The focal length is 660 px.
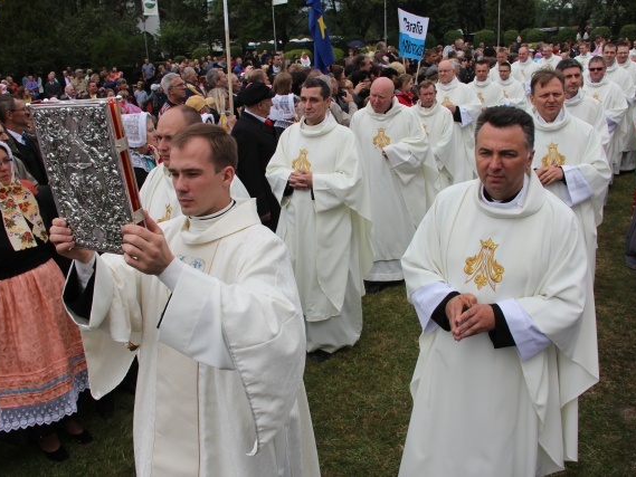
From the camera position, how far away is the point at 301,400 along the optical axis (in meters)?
3.07

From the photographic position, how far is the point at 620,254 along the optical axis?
318 inches

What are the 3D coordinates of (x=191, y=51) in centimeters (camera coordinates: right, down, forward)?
(-824, -1219, 4308)

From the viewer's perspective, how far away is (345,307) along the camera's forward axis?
6.07 meters

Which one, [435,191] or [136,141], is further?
[435,191]

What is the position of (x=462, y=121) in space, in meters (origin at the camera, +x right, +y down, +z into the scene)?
(2.13, -1.73, 9.68)

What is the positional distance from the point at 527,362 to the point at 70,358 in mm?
3081

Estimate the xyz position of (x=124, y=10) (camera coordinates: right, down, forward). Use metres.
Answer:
(-16.01, -18.88, 54.71)

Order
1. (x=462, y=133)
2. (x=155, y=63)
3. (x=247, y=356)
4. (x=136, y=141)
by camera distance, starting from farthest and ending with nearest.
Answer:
(x=155, y=63) > (x=462, y=133) > (x=136, y=141) > (x=247, y=356)

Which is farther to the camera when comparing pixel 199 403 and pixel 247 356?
pixel 199 403

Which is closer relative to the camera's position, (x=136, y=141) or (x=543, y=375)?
(x=543, y=375)

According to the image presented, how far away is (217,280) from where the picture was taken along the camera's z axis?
2249mm

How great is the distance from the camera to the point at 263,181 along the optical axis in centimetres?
666

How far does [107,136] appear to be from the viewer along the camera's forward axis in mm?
2140

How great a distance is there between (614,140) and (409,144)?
230 inches

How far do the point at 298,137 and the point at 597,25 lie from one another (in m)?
53.5

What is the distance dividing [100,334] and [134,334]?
0.52 feet

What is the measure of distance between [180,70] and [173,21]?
85.7 feet

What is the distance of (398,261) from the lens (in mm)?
7715

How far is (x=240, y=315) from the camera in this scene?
2209 millimetres

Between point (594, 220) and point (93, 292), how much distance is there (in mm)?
3852

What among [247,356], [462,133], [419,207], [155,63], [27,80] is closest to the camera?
[247,356]

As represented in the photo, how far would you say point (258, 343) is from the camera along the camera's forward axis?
2.23 metres
